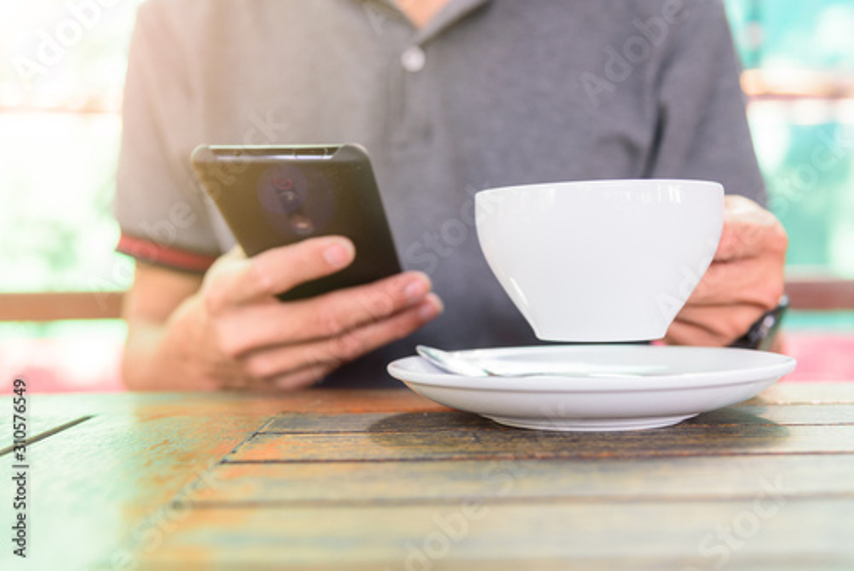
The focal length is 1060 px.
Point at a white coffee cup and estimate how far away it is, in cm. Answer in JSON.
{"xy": [600, 253], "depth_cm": 39.5}
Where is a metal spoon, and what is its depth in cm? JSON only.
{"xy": [480, 370], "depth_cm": 44.2}
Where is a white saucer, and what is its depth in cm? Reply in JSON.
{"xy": [600, 383], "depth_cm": 35.9}
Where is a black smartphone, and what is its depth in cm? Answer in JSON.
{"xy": [301, 204], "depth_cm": 50.2}
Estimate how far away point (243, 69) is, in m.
0.747
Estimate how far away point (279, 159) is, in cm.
47.2
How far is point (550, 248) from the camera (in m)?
0.399
